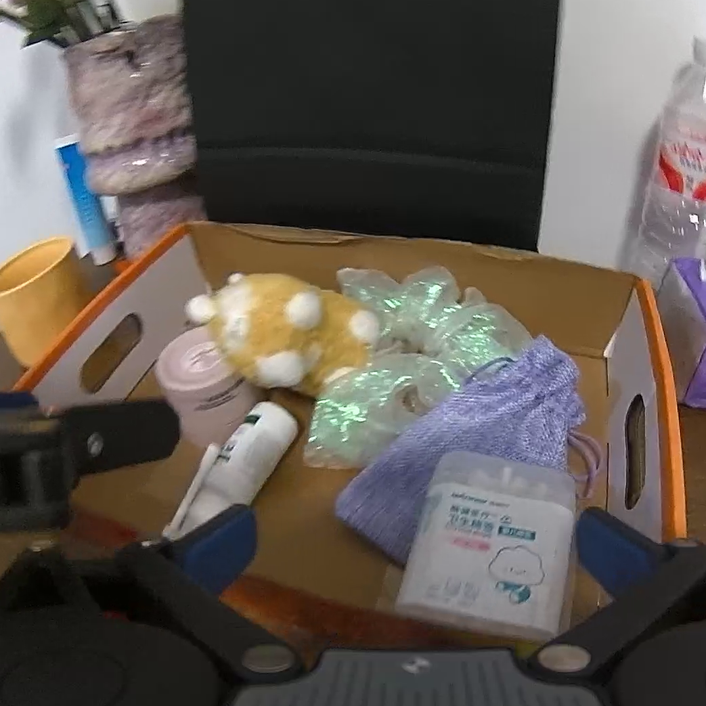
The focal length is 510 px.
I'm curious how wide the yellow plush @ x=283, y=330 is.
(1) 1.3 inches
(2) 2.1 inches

(2)

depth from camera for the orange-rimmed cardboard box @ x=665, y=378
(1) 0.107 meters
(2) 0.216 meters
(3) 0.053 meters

(2)

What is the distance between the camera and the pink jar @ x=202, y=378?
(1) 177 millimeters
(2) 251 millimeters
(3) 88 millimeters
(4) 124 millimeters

(2)

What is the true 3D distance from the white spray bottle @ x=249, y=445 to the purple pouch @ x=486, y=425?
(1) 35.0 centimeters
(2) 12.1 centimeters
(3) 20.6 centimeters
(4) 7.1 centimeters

(2)

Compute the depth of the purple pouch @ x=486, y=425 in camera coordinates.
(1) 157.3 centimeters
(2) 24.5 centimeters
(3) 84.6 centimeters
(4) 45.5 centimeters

(2)

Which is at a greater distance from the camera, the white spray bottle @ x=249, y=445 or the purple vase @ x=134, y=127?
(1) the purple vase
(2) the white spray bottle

(1)

